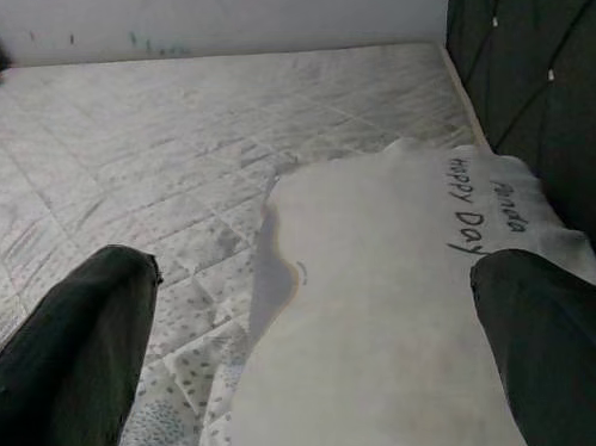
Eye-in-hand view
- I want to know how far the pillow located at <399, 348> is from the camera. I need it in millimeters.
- About 313 millimeters from the camera.
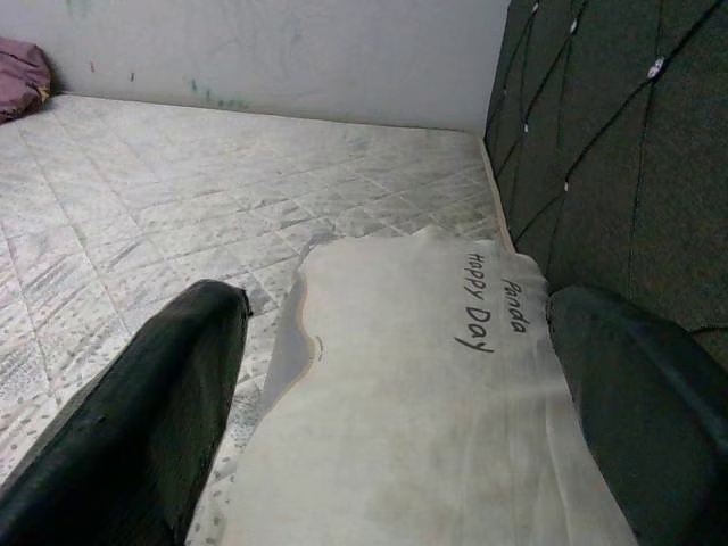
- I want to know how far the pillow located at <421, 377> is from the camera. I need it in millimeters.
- About 356 millimeters from the camera.
